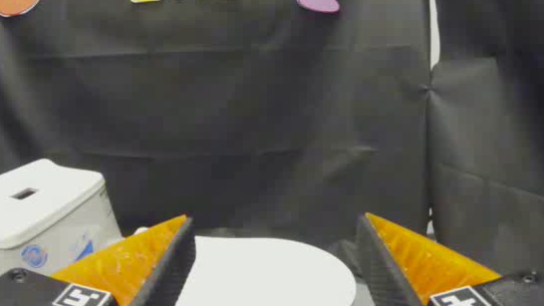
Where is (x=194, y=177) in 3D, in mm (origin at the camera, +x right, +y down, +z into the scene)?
(-284, 112, 1170)

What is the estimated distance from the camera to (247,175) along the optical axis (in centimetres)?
118.6

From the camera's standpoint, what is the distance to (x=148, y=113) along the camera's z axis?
1070 mm

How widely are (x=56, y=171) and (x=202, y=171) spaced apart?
1.919 ft

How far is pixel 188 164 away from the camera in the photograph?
115.0 cm

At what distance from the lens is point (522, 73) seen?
0.57 meters

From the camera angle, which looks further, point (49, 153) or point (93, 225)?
point (49, 153)

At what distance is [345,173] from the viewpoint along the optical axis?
1.18m

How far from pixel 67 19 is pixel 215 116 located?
2.353 ft

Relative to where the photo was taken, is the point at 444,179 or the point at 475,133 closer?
the point at 475,133

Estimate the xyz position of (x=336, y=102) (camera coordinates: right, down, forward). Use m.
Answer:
(0.228, -0.203, 1.112)

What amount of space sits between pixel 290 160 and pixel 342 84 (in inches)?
14.52

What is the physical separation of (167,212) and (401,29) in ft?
3.82

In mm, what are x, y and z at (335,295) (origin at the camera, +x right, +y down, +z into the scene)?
(108, 303, 521)

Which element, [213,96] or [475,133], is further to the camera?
[213,96]

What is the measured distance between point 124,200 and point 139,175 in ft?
0.52

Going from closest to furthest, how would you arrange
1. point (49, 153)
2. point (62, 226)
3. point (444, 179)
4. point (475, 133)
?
point (62, 226) → point (475, 133) → point (444, 179) → point (49, 153)

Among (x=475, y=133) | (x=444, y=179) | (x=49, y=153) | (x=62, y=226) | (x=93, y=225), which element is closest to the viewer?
(x=62, y=226)

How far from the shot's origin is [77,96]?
3.353 ft

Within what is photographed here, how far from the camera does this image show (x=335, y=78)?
108.3cm

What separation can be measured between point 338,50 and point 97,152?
1.00m

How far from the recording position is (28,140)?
3.485 ft

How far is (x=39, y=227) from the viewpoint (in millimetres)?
393
